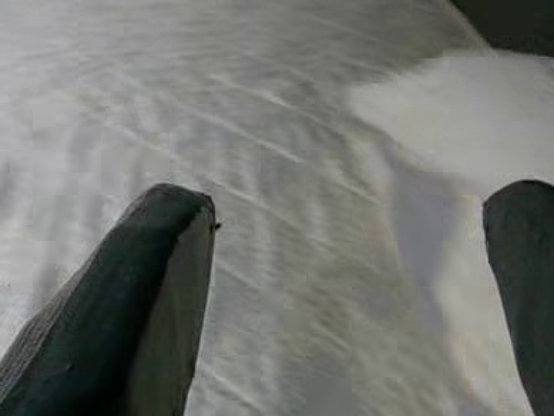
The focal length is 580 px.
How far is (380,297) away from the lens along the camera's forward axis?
1.786ft

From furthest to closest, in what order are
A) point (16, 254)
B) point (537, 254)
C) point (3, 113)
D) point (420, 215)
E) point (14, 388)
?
point (3, 113) → point (16, 254) → point (420, 215) → point (537, 254) → point (14, 388)

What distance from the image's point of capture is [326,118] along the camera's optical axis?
2.505ft

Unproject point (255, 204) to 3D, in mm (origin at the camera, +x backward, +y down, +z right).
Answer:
(-635, -5, -23)

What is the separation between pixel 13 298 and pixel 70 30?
556mm

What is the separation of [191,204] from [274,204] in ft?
1.786

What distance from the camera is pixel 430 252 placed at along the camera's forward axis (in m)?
0.463

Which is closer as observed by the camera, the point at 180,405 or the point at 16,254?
the point at 180,405

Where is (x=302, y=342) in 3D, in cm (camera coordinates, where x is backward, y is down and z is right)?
(-50.5, 11.5, 2.3)

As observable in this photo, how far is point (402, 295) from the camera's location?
0.544 m

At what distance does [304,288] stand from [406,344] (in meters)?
0.106

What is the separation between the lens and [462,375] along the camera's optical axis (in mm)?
400

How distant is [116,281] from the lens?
0.070m

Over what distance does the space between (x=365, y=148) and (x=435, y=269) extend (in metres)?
0.207

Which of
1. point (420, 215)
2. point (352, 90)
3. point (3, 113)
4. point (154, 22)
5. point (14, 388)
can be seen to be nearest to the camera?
point (14, 388)

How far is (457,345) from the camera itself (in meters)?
0.406

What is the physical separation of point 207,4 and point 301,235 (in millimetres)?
604

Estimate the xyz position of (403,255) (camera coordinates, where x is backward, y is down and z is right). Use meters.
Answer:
(-0.526, 0.043, 0.116)

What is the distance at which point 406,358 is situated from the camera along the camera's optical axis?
0.495 m

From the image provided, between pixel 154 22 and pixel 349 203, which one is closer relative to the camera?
pixel 349 203

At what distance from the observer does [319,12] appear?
1.016 meters

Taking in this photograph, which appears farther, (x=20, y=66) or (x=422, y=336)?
(x=20, y=66)

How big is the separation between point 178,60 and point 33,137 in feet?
0.840
